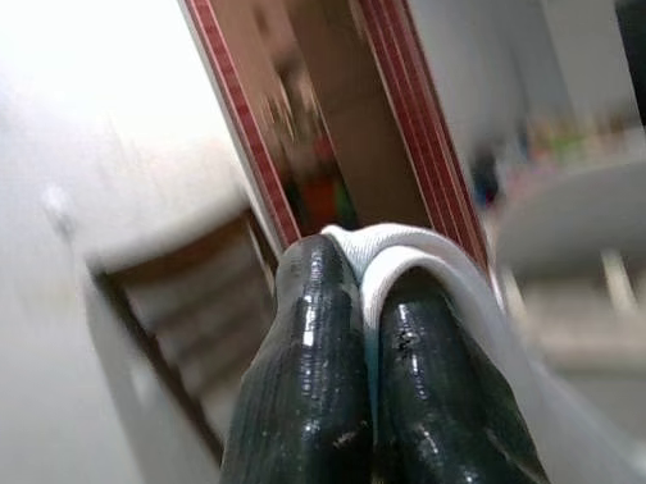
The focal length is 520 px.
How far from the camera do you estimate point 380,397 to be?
0.216 ft

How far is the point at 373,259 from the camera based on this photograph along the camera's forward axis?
0.08 m

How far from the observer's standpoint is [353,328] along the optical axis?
2.66 inches

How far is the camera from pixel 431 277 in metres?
0.08

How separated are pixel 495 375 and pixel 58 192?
1.03 meters

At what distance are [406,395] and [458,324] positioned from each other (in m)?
0.01

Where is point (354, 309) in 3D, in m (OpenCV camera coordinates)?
(0.004, 0.009, 0.070)

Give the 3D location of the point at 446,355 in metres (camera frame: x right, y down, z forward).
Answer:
(0.015, 0.014, 0.064)

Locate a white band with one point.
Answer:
(392, 243)

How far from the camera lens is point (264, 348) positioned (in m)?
0.07

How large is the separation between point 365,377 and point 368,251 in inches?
0.95

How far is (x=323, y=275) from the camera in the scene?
0.07 m

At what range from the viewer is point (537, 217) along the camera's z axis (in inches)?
34.20

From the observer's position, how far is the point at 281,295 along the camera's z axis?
7.6cm
